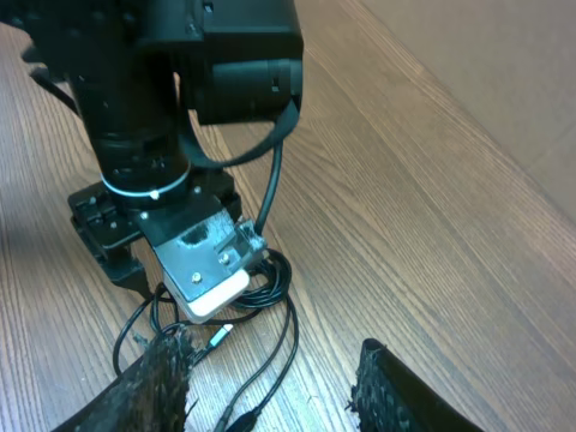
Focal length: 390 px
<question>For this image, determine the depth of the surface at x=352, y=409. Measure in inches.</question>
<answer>Approx. 15.2in.</answer>
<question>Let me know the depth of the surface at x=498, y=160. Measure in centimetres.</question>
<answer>Approx. 57.7cm.</answer>
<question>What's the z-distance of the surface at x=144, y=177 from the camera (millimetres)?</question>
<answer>Approx. 228mm.</answer>
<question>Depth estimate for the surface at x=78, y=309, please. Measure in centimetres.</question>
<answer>Approx. 40.3cm.</answer>
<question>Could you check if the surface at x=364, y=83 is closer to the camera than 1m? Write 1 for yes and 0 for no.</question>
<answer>1</answer>
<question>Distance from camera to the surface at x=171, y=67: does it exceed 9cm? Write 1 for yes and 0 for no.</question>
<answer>1</answer>
